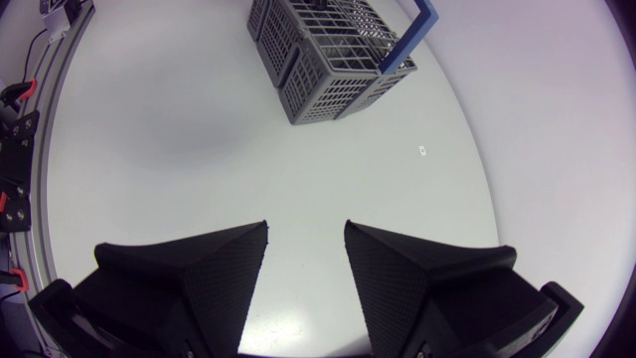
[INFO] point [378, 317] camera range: 78 mm
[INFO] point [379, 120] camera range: 359 mm
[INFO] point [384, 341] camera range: 70 mm
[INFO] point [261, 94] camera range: 292 mm
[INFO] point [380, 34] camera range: 244 mm
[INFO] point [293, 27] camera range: 204 mm
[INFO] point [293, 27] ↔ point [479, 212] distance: 533 mm
